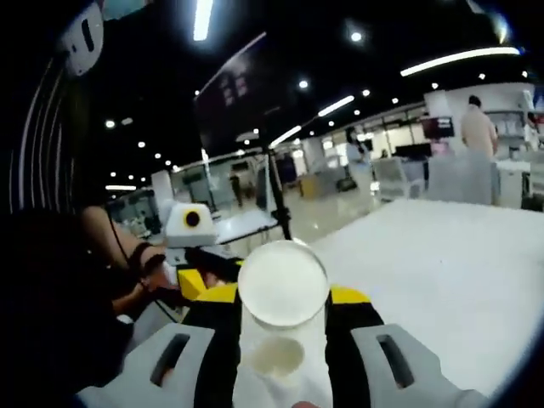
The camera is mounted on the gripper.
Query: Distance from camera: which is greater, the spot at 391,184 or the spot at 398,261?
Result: the spot at 391,184
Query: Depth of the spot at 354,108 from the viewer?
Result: 502 cm
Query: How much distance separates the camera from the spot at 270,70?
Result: 47 cm
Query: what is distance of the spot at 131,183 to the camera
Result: 485 cm
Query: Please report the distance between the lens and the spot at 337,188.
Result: 556 cm
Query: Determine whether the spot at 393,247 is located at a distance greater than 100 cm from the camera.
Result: no
